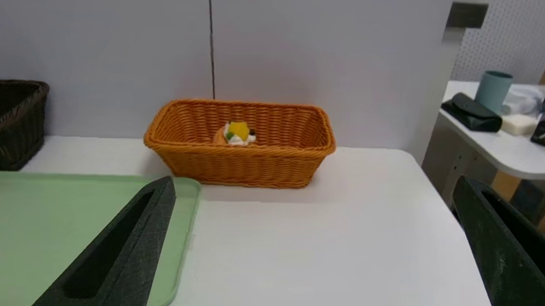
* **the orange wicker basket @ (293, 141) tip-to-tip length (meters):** 0.283
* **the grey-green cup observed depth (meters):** 0.941
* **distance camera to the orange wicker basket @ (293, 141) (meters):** 0.706
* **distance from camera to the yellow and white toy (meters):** 0.619
